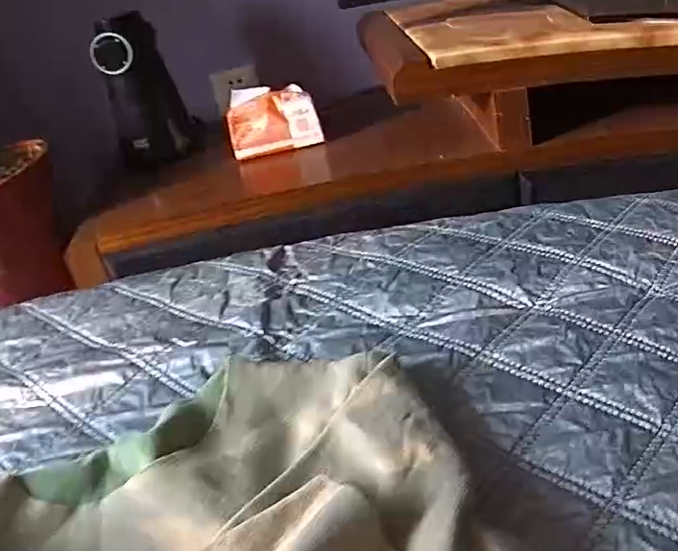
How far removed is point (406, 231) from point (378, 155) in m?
0.486

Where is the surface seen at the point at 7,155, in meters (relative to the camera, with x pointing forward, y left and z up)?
(1.011, 0.497, 0.200)

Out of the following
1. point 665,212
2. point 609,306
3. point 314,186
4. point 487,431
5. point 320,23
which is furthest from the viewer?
point 320,23

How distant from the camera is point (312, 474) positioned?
0.928 ft

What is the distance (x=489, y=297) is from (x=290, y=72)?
0.943 meters

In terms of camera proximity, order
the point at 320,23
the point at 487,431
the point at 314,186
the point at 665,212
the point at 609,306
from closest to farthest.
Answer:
1. the point at 487,431
2. the point at 609,306
3. the point at 665,212
4. the point at 314,186
5. the point at 320,23

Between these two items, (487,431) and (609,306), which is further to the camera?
(609,306)

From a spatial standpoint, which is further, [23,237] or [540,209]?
[23,237]

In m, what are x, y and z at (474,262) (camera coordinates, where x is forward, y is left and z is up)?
(0.412, -0.079, 0.009)

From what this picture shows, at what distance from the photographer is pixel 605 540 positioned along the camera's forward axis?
243 mm

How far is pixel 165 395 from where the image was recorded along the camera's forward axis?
1.176 feet

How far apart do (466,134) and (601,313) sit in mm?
624

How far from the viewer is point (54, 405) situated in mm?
368

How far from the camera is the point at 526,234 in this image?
1.420 feet

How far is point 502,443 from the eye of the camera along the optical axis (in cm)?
29.4

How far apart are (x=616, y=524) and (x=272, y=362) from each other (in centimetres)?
18.2

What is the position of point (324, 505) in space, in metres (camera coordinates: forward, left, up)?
(0.244, 0.004, -0.080)

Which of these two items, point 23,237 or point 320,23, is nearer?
point 23,237

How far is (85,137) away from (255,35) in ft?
1.169

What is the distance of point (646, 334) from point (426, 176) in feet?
1.860

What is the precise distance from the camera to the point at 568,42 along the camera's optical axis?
816 millimetres

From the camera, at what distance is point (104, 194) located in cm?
101.8

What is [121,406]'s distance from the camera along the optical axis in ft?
1.168
